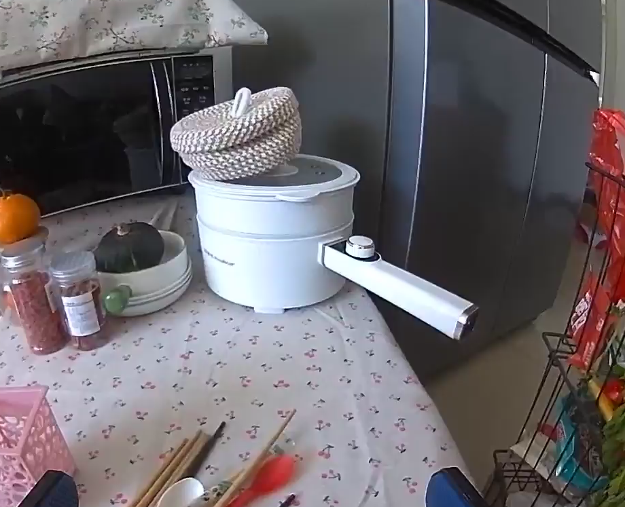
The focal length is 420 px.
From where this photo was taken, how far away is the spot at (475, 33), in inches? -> 23.1
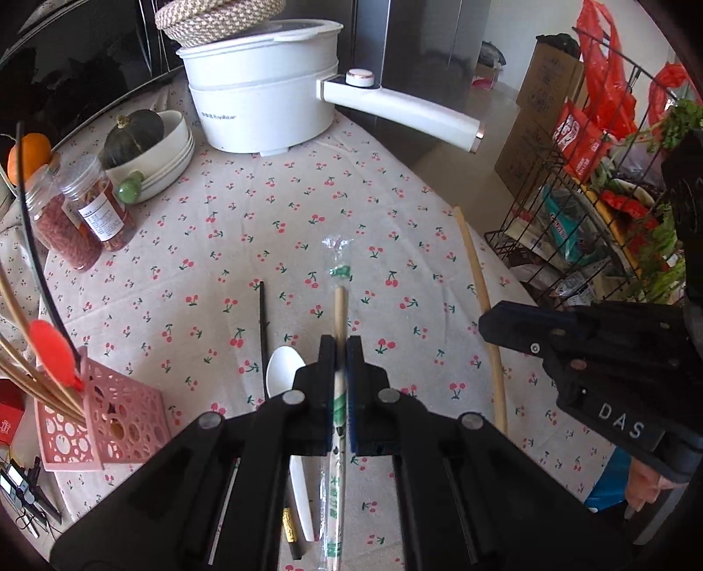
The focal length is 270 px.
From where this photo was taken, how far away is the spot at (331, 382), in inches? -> 3.4
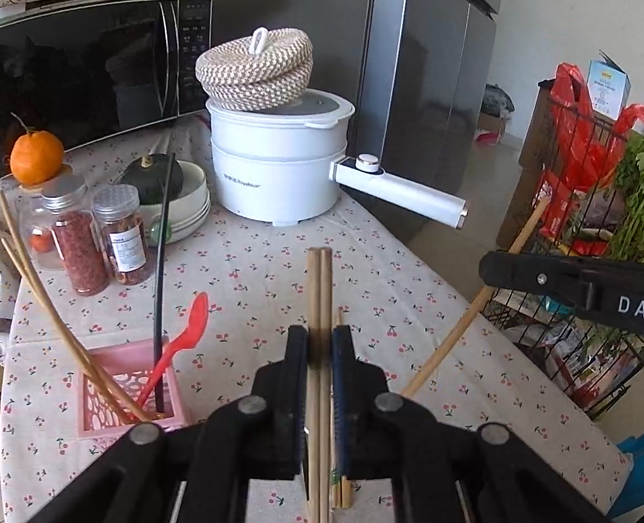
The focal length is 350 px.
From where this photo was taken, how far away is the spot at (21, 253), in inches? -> 5.9
